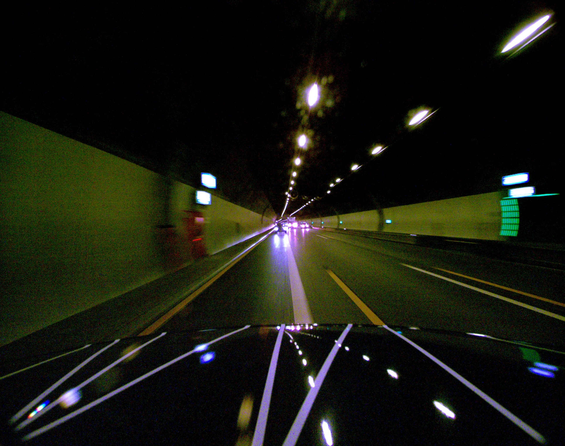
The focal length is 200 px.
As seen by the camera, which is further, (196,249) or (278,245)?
(278,245)

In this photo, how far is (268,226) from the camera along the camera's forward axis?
48110mm

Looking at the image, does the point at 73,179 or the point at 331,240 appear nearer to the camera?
the point at 73,179

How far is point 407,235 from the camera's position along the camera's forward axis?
2050cm

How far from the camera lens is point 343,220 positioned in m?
42.3

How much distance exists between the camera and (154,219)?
582 cm

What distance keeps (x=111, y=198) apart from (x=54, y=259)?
5.26 feet

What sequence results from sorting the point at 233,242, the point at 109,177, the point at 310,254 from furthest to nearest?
the point at 233,242 > the point at 310,254 > the point at 109,177

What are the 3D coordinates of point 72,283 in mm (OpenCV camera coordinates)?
(-3651, 1011, 3435)

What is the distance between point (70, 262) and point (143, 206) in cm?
219

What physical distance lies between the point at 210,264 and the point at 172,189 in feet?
10.7

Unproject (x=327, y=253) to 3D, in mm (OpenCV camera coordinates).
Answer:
(2514, 1627, 11322)

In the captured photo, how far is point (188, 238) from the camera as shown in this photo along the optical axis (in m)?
7.86

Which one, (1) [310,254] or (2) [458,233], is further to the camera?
(2) [458,233]

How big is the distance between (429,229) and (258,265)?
55.5 feet

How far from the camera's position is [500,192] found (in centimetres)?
1151

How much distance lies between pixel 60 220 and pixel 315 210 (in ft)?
208

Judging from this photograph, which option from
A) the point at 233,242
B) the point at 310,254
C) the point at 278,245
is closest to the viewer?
the point at 310,254

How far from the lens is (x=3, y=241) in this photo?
270 cm

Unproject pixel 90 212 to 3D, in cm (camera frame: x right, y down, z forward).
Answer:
(-382, -24, 393)

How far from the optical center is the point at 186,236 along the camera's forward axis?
25.1 feet

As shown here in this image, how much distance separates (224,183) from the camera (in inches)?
431

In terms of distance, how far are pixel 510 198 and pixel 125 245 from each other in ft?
58.5
